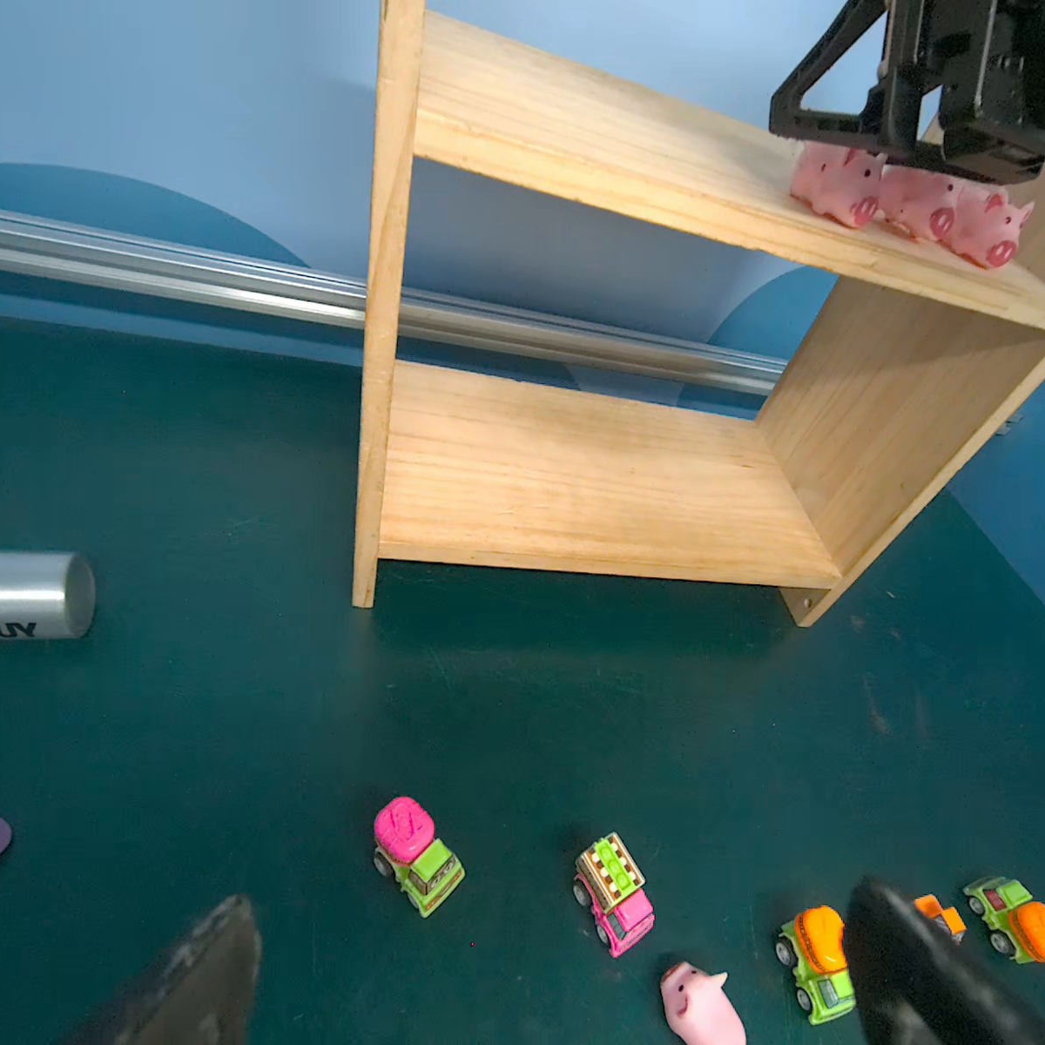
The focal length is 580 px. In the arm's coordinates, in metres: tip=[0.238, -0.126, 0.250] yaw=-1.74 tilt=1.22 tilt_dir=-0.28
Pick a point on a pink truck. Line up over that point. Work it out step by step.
Pink truck: pixel (608, 886)
Spot straight below the gripper: below the picture
Offset right in the picture ≈ 0.100 m
Offset up in the picture ≈ 0.071 m
Picture right, in the arm's axes = (cos(yaw), sin(yaw)) = (cos(-1.74), sin(-1.74)) = (-0.168, -0.986)
Picture up, in the arm's axes = (-sin(yaw), cos(yaw)) = (0.986, -0.168)
Move = offset right · picture right + offset up · picture up = 0.100 · (-0.168, -0.986) + 0.071 · (0.986, -0.168) = (0.053, -0.111) m
Target = tip + move = (0.238, -0.126) + (0.053, -0.111) = (0.291, -0.237) m
Length of the move = √(0.053² + (-0.111)²) = 0.123 m
Lined up before moving (within 0.02 m)? 0.123 ≥ 0.02, so no
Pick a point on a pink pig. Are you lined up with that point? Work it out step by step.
Pink pig: pixel (834, 179)
Spot straight below the gripper: below the picture
Offset right in the picture ≈ 0.130 m
Offset up in the picture ≈ 0.293 m
Picture right, in the arm's axes = (cos(yaw), sin(yaw)) = (cos(-1.74), sin(-1.74)) = (-0.168, -0.986)
Picture up, in the arm's axes = (-sin(yaw), cos(yaw)) = (0.986, -0.168)
Move = offset right · picture right + offset up · picture up = 0.130 · (-0.168, -0.986) + 0.293 · (0.986, -0.168) = (0.267, -0.177) m
Target = tip + move = (0.238, -0.126) + (0.267, -0.177) = (0.505, -0.303) m
Length of the move = √(0.267² + (-0.177)²) = 0.320 m
Lined up (within 0.02 m)? 0.320 ≥ 0.02, so no
